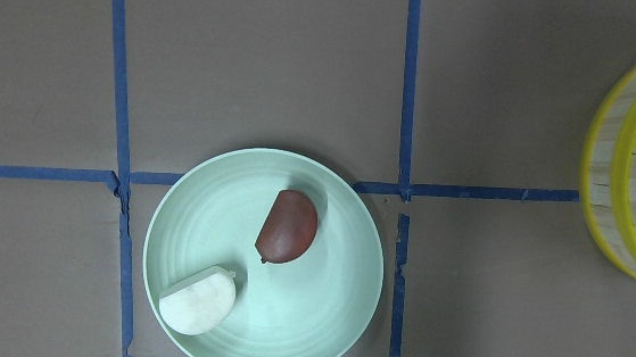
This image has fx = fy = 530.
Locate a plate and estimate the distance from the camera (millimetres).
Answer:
<324, 318>, 472 mm
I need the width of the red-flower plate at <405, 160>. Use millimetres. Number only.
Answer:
Not in view.
